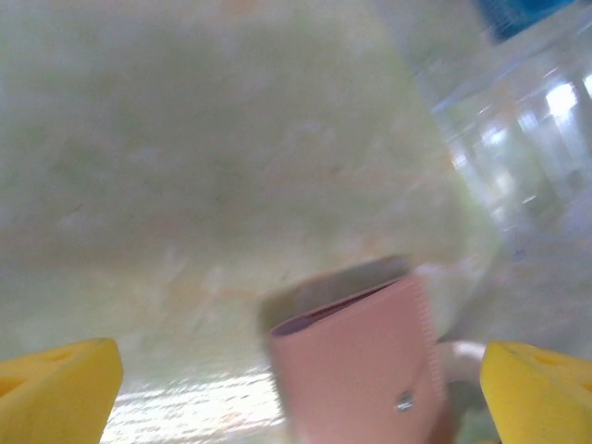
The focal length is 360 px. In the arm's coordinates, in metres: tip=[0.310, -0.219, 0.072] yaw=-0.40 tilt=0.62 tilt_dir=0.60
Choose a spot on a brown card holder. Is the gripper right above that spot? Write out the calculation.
Brown card holder: pixel (356, 364)
Where the gripper would land: (248, 292)
Gap right in the picture ~ 0.051 m
Gap up in the picture ~ -0.037 m
Picture right, in the arm's axes = (cos(yaw), sin(yaw)) = (cos(-0.40), sin(-0.40)) = (0.921, -0.389)
Picture up, in the arm's axes = (-sin(yaw), cos(yaw)) = (0.389, 0.921)
Move = gap right * picture right + gap up * picture up = 0.051 * (0.921, -0.389) + (-0.037) * (0.389, 0.921) = (0.033, -0.054) m
Target = tip + move = (0.310, -0.219) + (0.033, -0.054) = (0.343, -0.273) m
Length of the move = sqrt(0.033**2 + (-0.054)**2) = 0.063 m
Lined up (within 0.02 m)? 0.063 >= 0.02, so no
